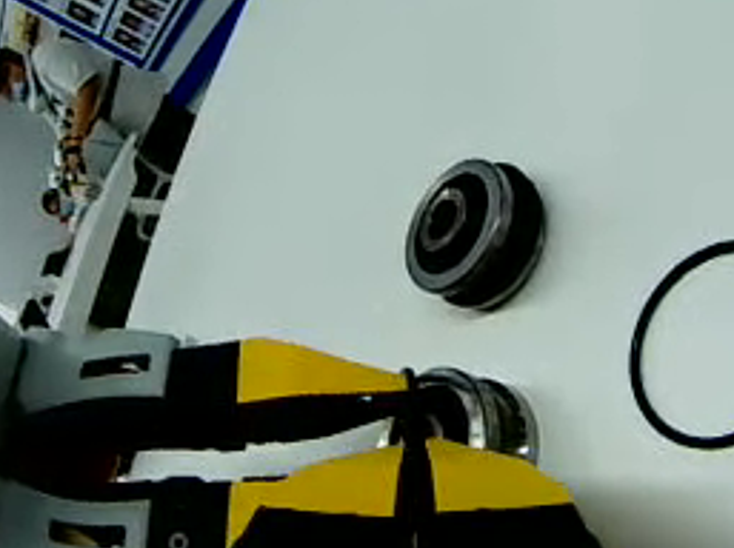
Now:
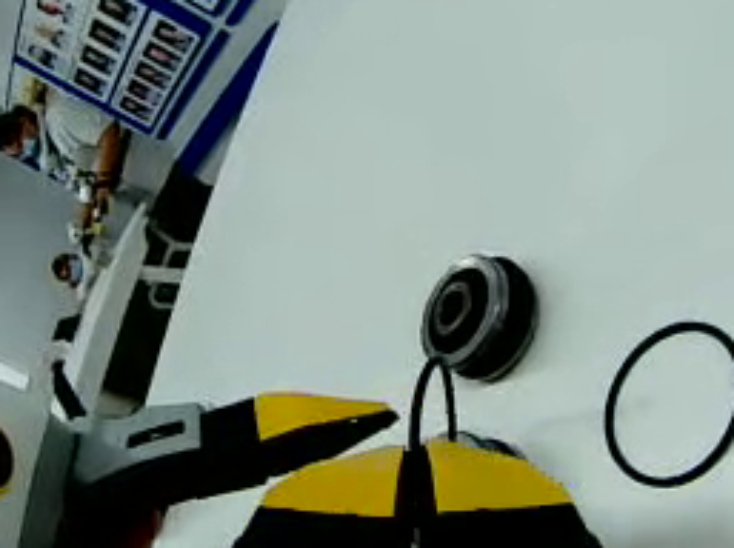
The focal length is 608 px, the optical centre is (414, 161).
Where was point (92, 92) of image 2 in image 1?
[85, 24]
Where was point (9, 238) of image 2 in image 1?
[1, 176]
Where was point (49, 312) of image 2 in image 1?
[39, 248]
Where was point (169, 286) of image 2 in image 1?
[153, 218]
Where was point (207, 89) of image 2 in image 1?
[200, 21]
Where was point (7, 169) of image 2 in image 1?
out of view
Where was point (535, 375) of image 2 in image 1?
[541, 305]
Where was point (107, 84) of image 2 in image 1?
[99, 16]
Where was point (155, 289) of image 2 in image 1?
[143, 221]
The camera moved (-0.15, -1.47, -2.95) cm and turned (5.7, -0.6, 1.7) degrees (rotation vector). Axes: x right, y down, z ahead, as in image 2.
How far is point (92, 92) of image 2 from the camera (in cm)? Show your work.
In image 1: (85, 24)
Lens distortion: too large to triangulate
Estimated depth ≈ 334.0 cm
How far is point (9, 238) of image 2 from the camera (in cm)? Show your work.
In image 1: (1, 176)
Lens distortion: too large to triangulate
Estimated depth ≈ 373.8 cm
